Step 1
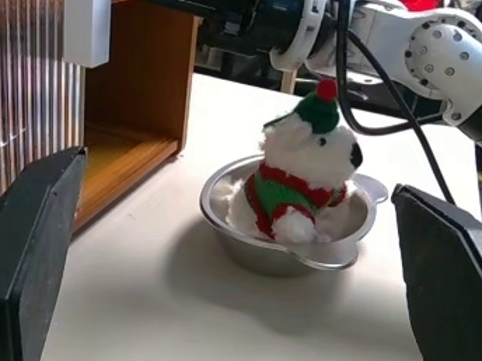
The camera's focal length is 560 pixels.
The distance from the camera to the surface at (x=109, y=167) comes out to 454 mm.
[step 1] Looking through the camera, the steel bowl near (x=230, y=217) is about 414 mm away.
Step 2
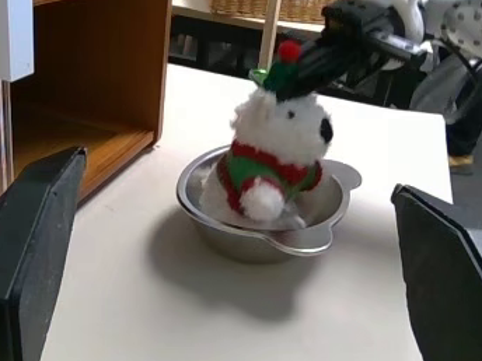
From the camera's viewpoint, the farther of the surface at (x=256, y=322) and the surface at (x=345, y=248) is the surface at (x=345, y=248).
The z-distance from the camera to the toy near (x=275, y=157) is 387 mm.
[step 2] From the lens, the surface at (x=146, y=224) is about 423 mm away.
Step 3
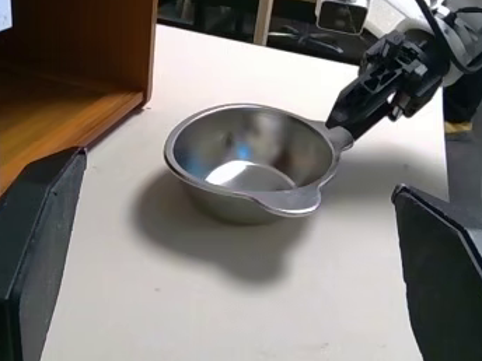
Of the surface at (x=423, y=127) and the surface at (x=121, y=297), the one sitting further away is the surface at (x=423, y=127).
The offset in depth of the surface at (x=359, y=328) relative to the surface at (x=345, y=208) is -95 mm.
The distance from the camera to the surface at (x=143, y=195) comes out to 400 mm.
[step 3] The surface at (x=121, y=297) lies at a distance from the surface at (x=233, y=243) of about 87 mm.
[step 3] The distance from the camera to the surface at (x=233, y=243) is 370 mm.
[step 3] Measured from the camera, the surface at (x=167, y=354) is 286 mm away.
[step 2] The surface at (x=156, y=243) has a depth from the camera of 404 mm.
